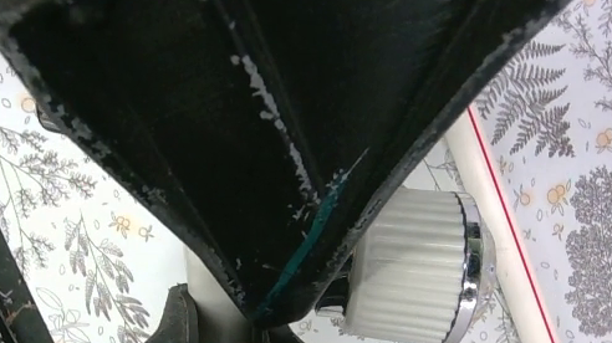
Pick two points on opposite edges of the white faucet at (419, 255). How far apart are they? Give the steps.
Physical span ~ 3.6 cm
Edges: (406, 342), (429, 190)
Span in the image = sqrt((429 - 406)**2 + (342 - 190)**2) = 154 px
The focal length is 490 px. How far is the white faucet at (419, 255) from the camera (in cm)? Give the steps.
Distance = focal length * physical span / span in the image = 490 * 3.6 / 154 = 11.5 cm
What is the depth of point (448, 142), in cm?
34.4
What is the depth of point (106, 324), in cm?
32.4
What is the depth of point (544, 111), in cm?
36.3
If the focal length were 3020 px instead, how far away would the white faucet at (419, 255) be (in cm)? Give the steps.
Distance = focal length * physical span / span in the image = 3020 * 3.6 / 154 = 70.6 cm
